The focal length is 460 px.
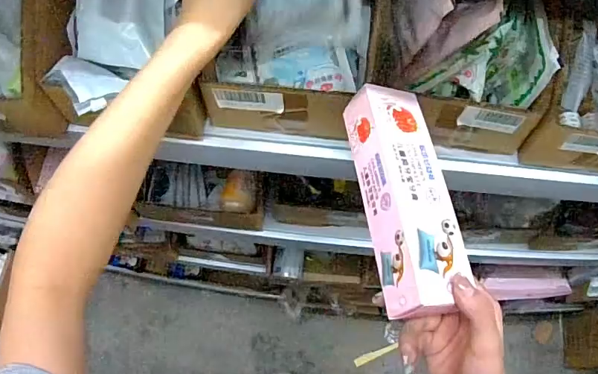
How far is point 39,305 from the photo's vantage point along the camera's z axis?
0.24 meters

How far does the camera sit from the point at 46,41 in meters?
0.36

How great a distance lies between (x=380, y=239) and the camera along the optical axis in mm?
297

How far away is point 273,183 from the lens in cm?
66.4

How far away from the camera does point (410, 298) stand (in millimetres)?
264

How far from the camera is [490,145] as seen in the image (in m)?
0.42

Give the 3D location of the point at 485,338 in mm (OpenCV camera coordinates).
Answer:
(113, 94, 254)

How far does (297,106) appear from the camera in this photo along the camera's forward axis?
1.256ft

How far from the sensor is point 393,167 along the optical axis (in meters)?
0.30

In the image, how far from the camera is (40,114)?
38.6 centimetres
